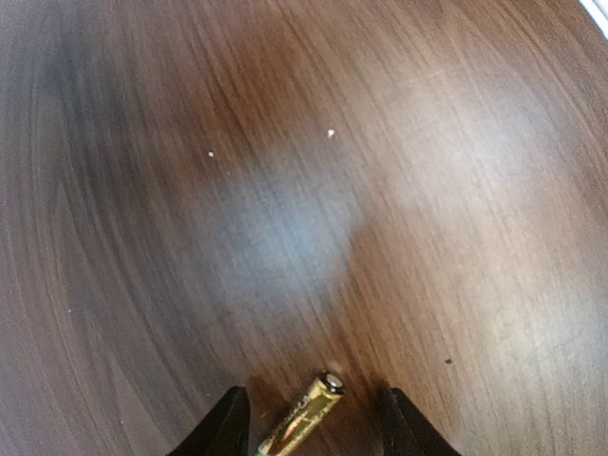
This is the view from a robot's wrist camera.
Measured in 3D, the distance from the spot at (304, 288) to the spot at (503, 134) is 87mm.
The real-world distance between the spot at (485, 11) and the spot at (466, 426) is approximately 162mm.
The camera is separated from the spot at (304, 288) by 100mm.
